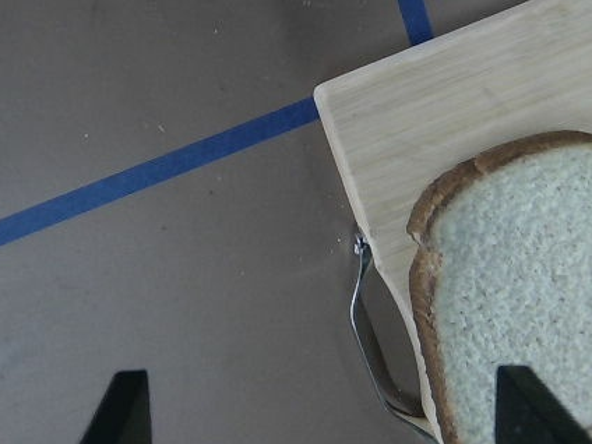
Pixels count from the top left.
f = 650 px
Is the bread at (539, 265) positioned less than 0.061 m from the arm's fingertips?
no
